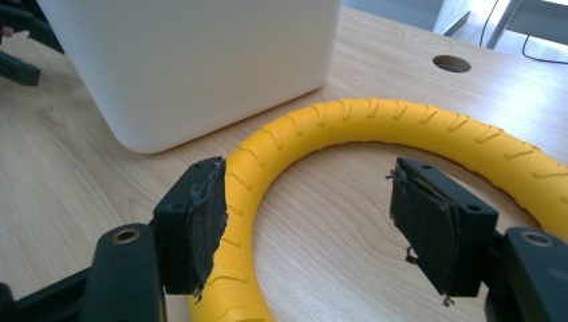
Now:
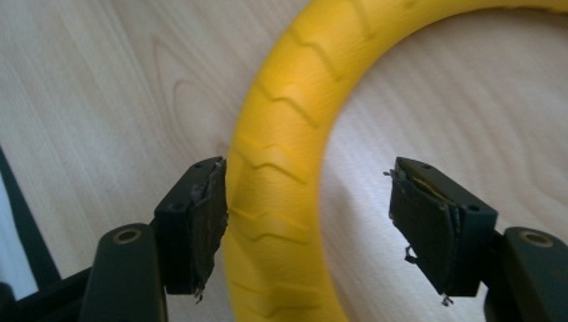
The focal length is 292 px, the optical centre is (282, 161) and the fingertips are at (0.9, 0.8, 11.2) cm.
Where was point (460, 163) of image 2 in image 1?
[343, 227]
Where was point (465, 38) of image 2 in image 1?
[326, 163]
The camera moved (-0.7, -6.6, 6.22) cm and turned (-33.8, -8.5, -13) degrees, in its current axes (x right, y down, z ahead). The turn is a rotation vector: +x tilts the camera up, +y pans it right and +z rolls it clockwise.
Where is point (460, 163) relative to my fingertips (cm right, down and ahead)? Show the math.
Match in image 1: (343, 227)
Lens distortion: small
With the camera's turn undone = (343, 227) rotated by (33.8, 8.5, 13) degrees = (396, 68)
Disparity in y = 68 − 163 = -95 px
Pixels from centre = 68 − 161 = -93 px
Depth = (focal length × move down − pixels from centre × move ahead) / disparity = (292 × (-6.6) − (-93) × 6.22) / (-95) = (-1927.2 − (-578.46)) / (-95) = -1348.74 / (-95) = 14.2 cm
Right of the camera = (x − centre x) × depth / focal length = (460 − 282) × 14.2 / 292 = 8.7 cm
Down from the camera = (y − centre y) × depth / focal length = (163 − 161) × 14.2 / 292 = 0.1 cm
From the fingertips = (right, down, depth) − fingertips = (8.7, 0.1, 14.2) − (0.9, 0.8, 11.2) = (7.8, -0.7, 3.0) cm
Between the fingers? no
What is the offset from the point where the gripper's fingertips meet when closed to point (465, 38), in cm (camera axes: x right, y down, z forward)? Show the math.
Match in image 1: (326, 163)
Lens distortion: small
With the camera's turn undone = (326, 163) rotated by (33.8, 8.5, 13) degrees = (406, -15)
Disparity in x = 406 − 465 = -59 px
Pixels from centre = 406 − 282 = 124 px
Depth = (focal length × move right − pixels from centre × move ahead) / disparity = (292 × (-0.7) − 124 × 6.22) / (-59) = (-204.4 − 771.28) / (-59) = -975.68 / (-59) = 16.5 cm
Right of the camera ≈ 10.5 cm
Down from the camera ≈ -7.1 cm
From the fingertips = (right, down, depth) − fingertips = (10.5, -7.1, 16.5) − (0.9, 0.8, 11.2) = (9.6, -7.9, 5.3) cm
Between the fingers? no
